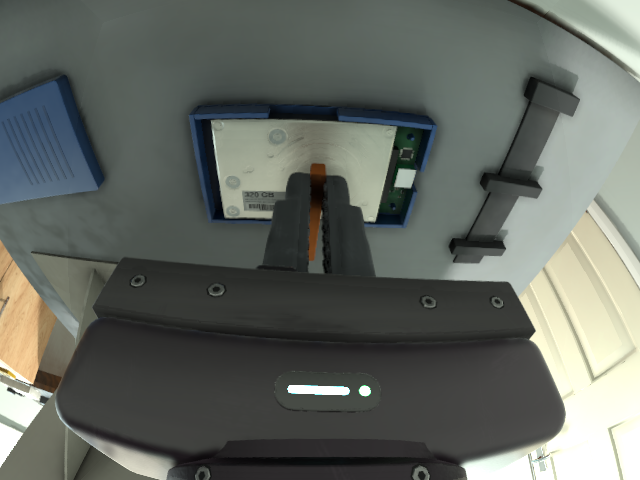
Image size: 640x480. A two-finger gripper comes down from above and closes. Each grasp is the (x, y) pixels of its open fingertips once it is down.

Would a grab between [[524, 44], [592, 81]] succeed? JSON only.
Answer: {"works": false, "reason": "misses"}

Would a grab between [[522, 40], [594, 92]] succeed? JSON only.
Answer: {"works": false, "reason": "misses"}

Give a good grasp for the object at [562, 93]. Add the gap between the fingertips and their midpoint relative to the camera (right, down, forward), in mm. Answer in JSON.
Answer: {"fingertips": [[540, 119], [559, 69]], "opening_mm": 37, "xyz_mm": [143, -91, 150]}

